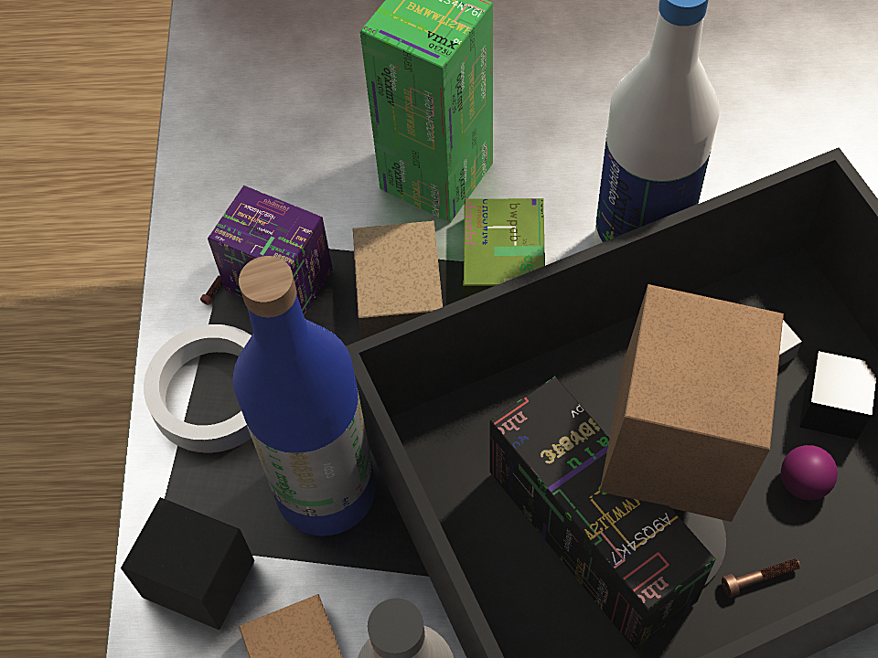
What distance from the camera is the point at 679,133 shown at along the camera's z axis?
2.951 feet

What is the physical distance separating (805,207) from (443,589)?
1.345 feet

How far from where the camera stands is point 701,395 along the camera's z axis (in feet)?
2.655

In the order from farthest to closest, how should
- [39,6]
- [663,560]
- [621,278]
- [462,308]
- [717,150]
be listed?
1. [39,6]
2. [717,150]
3. [621,278]
4. [462,308]
5. [663,560]

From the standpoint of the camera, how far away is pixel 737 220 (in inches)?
39.08

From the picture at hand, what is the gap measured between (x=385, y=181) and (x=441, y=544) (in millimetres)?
377

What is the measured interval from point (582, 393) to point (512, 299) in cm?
12.0

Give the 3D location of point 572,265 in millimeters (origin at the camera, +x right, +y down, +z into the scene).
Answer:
(95, -45, 941)

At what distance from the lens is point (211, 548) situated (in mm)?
903

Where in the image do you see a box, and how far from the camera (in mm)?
(694,403), 806 mm

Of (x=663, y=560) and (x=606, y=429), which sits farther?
(x=606, y=429)

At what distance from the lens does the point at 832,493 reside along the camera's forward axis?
0.974 meters

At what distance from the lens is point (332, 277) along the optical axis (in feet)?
3.558

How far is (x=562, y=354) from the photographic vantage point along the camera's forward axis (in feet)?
3.408

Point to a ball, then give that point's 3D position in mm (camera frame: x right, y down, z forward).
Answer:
(808, 472), at (264, 103, 942)

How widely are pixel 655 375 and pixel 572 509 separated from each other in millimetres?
117

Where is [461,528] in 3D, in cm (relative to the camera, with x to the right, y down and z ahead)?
(1.6, 14.7, 97.1)

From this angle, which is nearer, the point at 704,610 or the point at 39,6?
the point at 704,610

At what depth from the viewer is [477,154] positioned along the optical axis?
1.090 m
